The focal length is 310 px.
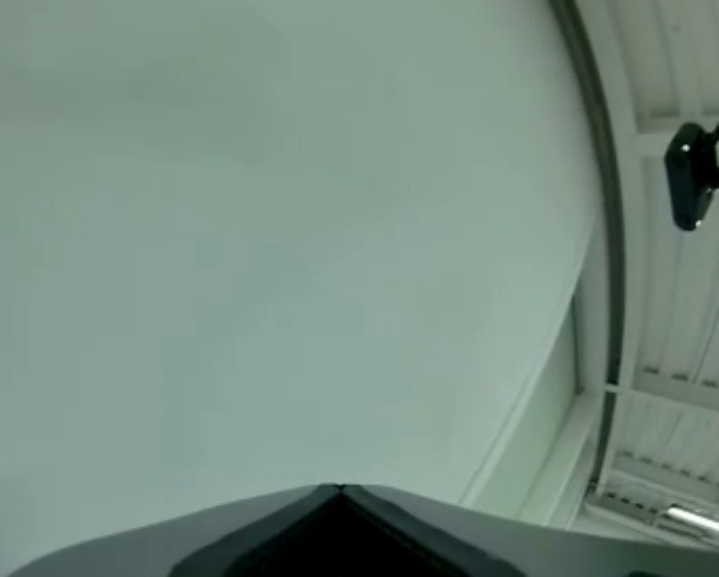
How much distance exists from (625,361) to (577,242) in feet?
4.88

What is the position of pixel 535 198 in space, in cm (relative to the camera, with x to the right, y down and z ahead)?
(43.7, -23.2, 74.3)

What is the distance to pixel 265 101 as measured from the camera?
0.950 feet

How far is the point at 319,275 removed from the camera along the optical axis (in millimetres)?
346

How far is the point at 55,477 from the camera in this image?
171 mm

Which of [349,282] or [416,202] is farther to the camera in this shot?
[416,202]

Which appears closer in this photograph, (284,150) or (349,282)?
(284,150)

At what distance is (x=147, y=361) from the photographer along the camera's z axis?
23.2cm

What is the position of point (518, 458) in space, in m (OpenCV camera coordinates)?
(0.817, 0.826, 1.366)

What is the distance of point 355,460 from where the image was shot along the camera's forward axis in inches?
15.84

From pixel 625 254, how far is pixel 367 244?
1.85 meters

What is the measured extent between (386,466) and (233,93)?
1.729 ft

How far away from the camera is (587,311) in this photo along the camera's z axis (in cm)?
168.6

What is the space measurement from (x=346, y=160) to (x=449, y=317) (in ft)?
0.99

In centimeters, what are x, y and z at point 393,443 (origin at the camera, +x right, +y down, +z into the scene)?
(5.5, 23.9, 45.2)

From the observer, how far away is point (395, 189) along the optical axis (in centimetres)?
41.3

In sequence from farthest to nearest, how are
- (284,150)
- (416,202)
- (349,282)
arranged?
(416,202) > (349,282) > (284,150)

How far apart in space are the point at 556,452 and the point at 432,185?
7.789 ft

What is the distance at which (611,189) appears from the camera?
4.467ft

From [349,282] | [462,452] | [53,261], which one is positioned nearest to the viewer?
[53,261]

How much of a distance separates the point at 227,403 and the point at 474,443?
0.58m

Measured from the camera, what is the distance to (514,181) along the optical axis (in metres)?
0.66

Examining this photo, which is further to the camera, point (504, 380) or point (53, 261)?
point (504, 380)
